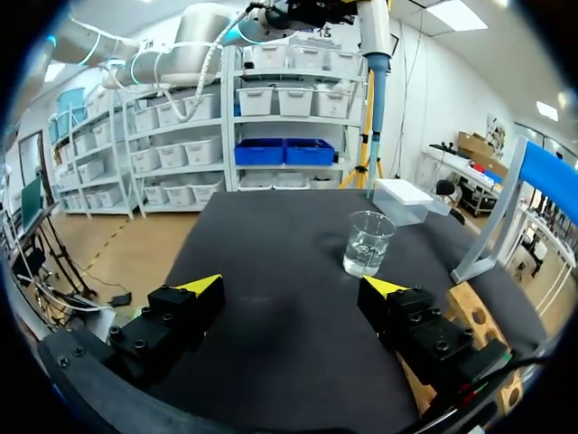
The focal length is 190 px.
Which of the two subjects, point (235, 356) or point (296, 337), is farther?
point (296, 337)

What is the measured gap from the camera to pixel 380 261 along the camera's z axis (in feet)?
0.81

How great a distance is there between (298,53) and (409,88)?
1611 mm

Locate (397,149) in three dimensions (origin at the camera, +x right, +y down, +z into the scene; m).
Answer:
(1.370, -0.803, 2.130)

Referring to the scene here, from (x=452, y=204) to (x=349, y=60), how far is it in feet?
5.99

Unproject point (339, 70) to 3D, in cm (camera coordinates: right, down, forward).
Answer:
(39.4, -120.2, 126.6)

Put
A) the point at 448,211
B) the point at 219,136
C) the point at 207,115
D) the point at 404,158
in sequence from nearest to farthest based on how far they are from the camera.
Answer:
the point at 448,211 → the point at 207,115 → the point at 219,136 → the point at 404,158

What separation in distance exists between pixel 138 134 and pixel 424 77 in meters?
3.53

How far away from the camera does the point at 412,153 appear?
7.209 ft

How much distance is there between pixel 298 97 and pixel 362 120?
584 mm

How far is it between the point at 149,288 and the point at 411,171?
10.607ft

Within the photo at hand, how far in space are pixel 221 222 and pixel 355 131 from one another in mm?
2004

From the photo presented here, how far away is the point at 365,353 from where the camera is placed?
15.4 cm

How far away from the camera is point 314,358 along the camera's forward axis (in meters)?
0.15

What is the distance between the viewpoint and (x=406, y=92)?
1787 mm

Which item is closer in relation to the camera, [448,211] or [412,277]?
[412,277]

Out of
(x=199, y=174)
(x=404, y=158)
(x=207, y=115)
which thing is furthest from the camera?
(x=404, y=158)

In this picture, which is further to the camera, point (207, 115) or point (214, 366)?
point (207, 115)

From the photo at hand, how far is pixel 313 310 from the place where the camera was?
21.2 centimetres

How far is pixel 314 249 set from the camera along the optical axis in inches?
12.52

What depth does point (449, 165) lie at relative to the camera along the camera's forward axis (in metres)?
1.51

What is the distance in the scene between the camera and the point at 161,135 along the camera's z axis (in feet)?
5.84

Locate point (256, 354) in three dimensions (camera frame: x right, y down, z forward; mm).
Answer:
(-38, 151, 156)
